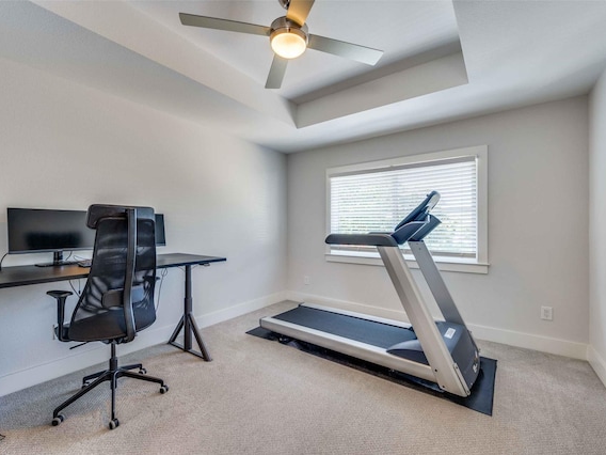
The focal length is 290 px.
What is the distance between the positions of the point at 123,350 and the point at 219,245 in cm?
140

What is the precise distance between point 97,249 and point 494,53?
2767 mm

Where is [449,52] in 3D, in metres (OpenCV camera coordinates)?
(1.18, -1.41, 2.34)

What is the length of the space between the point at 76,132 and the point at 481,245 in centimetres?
379

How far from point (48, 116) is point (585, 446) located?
395 centimetres

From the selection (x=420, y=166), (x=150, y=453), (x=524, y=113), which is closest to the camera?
(x=150, y=453)

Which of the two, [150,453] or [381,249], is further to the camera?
[381,249]

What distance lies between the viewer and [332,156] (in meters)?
3.99

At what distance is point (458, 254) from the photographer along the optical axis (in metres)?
3.09

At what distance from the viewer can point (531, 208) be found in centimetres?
272

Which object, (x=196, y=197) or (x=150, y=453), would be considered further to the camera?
(x=196, y=197)

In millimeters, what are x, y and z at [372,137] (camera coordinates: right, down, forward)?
(871, -1131, 3611)

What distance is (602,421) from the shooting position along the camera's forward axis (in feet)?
5.58

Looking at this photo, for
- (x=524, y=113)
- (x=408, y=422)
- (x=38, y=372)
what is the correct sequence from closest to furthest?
(x=408, y=422) < (x=38, y=372) < (x=524, y=113)

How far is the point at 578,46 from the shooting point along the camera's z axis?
185 cm

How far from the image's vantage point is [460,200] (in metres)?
3.06

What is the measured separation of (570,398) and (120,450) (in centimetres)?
273

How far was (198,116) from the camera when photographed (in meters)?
2.90

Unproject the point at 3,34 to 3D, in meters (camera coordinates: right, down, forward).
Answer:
(-1.77, -1.14, 1.65)

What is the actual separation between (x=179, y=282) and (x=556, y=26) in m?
3.51

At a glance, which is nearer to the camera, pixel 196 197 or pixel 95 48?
pixel 95 48

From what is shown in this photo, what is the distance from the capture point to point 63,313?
5.36 feet

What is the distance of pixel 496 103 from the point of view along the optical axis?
2651mm
